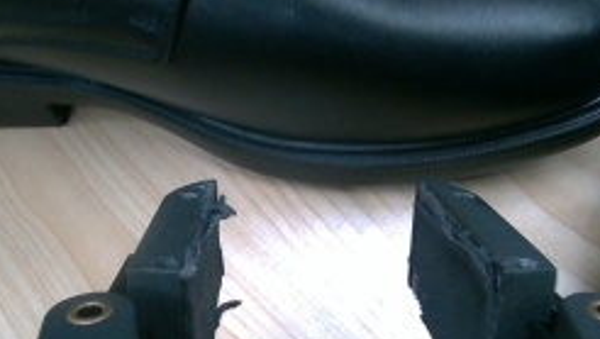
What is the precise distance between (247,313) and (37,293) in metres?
0.072

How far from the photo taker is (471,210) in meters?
0.091

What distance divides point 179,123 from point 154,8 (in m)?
0.042

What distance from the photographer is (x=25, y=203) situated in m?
0.188

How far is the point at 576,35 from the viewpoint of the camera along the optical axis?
14.5 cm

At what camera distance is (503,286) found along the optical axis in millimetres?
73

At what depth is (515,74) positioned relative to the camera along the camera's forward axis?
5.72 inches

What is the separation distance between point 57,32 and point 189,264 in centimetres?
11.2

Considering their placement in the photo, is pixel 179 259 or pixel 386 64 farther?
pixel 386 64

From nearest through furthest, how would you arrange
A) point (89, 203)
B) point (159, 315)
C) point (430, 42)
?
point (159, 315)
point (430, 42)
point (89, 203)

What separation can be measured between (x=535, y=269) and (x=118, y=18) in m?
0.125

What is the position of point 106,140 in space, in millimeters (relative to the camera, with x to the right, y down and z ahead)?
(-74, -11, 198)

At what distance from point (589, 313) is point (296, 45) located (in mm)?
100

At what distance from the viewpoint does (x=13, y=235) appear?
0.182m

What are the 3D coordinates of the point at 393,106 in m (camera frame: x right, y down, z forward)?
(0.026, -0.018, 0.151)

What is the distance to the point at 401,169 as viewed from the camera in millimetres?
163

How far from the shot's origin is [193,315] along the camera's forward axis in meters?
0.073

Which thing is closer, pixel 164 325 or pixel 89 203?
pixel 164 325

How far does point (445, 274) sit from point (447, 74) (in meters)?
0.072

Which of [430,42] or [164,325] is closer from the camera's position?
[164,325]

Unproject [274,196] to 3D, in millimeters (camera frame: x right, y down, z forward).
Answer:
(-9, 9, 179)

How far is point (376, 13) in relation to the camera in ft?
0.468

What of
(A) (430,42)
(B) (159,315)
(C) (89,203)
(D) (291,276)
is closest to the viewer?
(B) (159,315)
